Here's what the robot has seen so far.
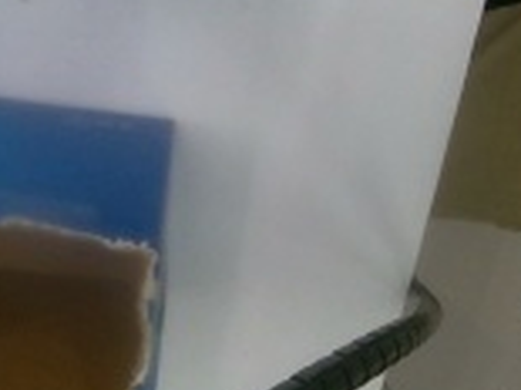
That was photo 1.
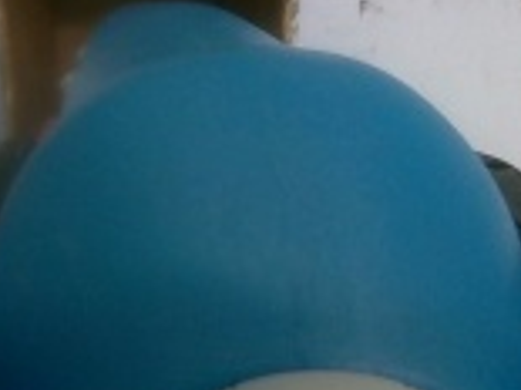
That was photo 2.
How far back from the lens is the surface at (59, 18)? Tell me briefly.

About 15.0 in.

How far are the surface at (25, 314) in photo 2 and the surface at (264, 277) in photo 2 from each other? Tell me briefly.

~0.9 in

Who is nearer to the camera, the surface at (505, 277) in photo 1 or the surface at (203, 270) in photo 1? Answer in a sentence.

That would be the surface at (203, 270) in photo 1.

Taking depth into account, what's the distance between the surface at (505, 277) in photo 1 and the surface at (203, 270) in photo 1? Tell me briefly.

Approximately 37.6 in.

